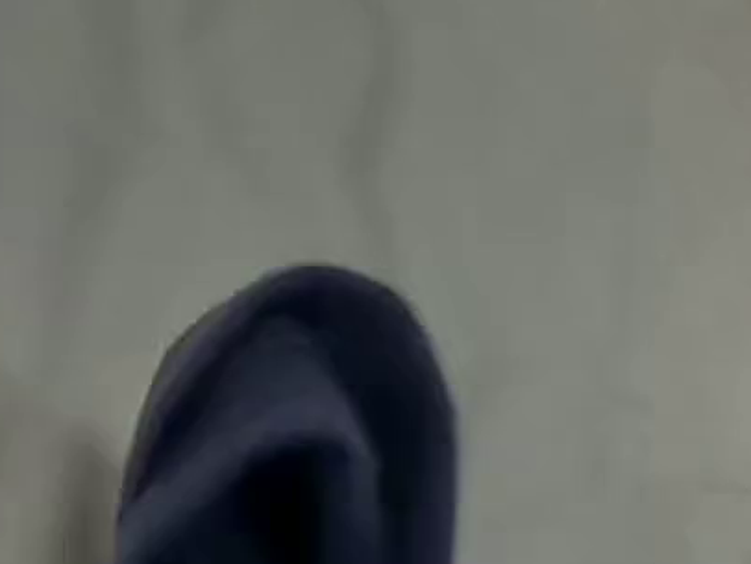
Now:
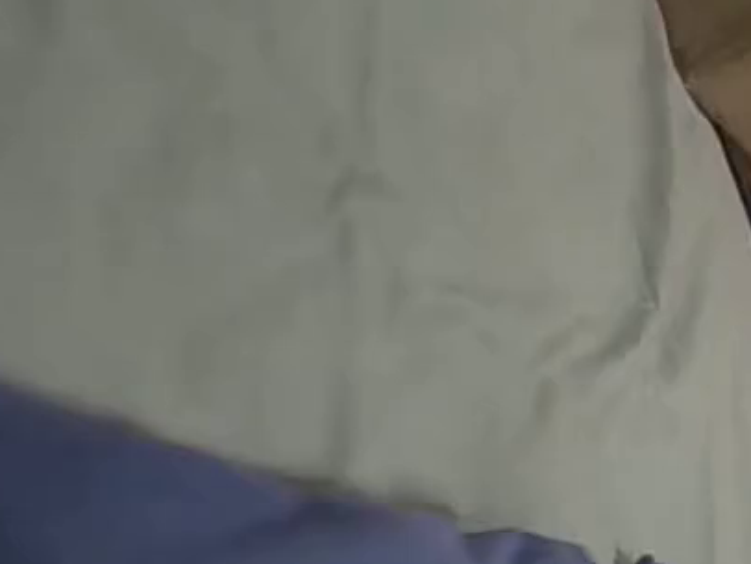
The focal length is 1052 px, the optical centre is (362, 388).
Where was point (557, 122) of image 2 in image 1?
out of view
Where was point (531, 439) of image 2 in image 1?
out of view
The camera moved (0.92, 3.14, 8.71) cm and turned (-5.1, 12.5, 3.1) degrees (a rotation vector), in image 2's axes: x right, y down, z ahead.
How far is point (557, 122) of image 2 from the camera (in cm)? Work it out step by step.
Match in image 1: out of view, so can't triangulate
Depth ≈ 52.1 cm
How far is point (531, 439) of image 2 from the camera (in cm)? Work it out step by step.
Match in image 1: out of view, so can't triangulate
Depth ≈ 38.5 cm
